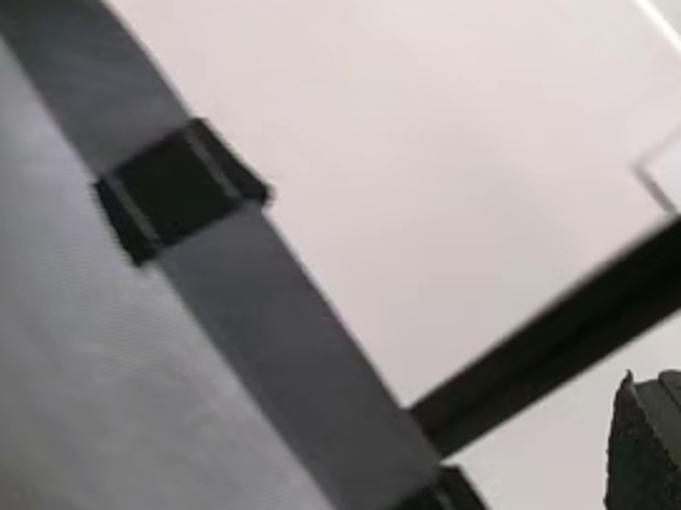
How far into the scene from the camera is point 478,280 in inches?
22.13

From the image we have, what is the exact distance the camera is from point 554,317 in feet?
1.75

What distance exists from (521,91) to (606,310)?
0.12m

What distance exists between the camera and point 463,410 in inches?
23.42

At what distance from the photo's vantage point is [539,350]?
0.55 metres

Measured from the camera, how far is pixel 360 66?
0.56 metres

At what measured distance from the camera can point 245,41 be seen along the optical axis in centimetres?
59.4

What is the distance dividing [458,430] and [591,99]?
0.22 meters

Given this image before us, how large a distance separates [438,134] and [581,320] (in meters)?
0.13

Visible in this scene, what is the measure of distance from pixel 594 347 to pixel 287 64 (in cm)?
23.8

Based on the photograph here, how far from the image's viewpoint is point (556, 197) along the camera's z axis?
0.52 metres

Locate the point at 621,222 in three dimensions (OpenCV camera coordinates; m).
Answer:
(0.141, -0.016, 0.498)

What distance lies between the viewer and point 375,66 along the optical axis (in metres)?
0.55

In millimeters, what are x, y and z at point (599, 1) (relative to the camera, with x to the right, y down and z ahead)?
(120, -117, 467)

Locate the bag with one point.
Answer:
[167, 491]
